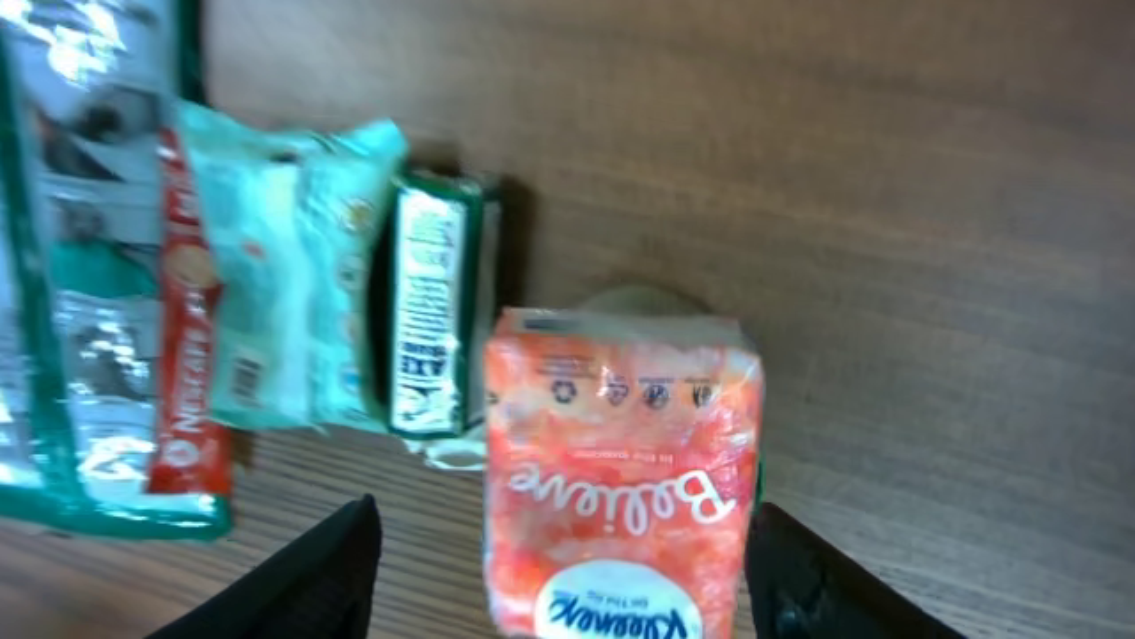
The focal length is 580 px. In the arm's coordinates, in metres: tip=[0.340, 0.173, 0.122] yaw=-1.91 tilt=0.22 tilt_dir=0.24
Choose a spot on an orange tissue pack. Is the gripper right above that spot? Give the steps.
Orange tissue pack: at (619, 451)
Spot straight below the gripper: (574, 468)
Error right in the picture ≈ 0.009 m
Error up in the picture ≈ 0.004 m
Picture right, in the arm's axes = (cos(yaw), sin(yaw)) = (cos(-1.91), sin(-1.91)) = (-0.333, -0.943)
Picture up, in the arm's axes = (-sin(yaw), cos(yaw)) = (0.943, -0.333)
Move = error right × picture right + error up × picture up = 0.009 × (-0.333, -0.943) + 0.004 × (0.943, -0.333) = (0.001, -0.010) m
Target = tip + move = (0.340, 0.173) + (0.001, -0.010) = (0.341, 0.163) m
Length of the move = √(0.001² + (-0.010)²) = 0.010 m
Lined up (within 0.02 m)? 0.010 < 0.02, so yes
